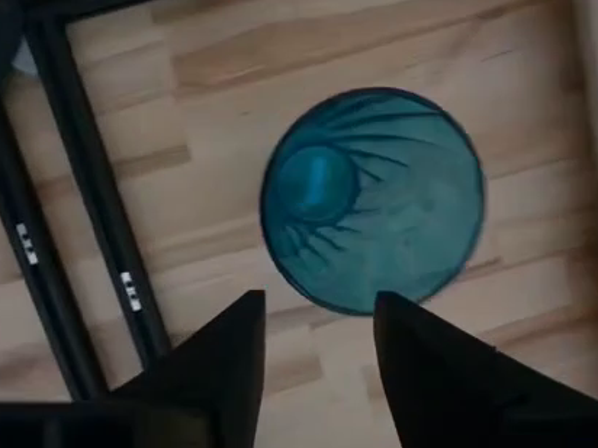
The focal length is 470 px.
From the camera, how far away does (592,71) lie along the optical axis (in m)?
0.308

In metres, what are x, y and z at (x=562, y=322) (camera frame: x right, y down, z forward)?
(0.208, 0.078, 0.374)

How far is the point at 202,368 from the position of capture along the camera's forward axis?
67 mm

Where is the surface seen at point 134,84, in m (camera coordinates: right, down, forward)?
(-0.111, -0.093, 0.313)

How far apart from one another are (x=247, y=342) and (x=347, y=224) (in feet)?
0.370

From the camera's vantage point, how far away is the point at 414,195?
0.189m

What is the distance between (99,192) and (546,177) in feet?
1.050

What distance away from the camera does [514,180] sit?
1.157 ft

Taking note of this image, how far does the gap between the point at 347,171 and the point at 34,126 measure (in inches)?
9.36

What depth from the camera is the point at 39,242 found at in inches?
12.02

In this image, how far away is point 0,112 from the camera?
0.974 ft

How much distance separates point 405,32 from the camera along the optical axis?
32.9 cm

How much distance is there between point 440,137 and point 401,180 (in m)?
0.022

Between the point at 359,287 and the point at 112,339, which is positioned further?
the point at 112,339

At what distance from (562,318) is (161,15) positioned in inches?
14.62

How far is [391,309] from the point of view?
0.312 feet

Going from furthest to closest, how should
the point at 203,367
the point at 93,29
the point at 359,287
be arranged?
the point at 93,29 → the point at 359,287 → the point at 203,367

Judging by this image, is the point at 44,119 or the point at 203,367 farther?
the point at 44,119

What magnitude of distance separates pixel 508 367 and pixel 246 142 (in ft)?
0.911

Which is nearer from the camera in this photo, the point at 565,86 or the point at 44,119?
the point at 44,119

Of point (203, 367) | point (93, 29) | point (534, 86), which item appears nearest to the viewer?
point (203, 367)

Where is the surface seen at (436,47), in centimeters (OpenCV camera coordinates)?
(9.5, -12.3, 33.2)

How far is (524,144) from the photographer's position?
0.350 m
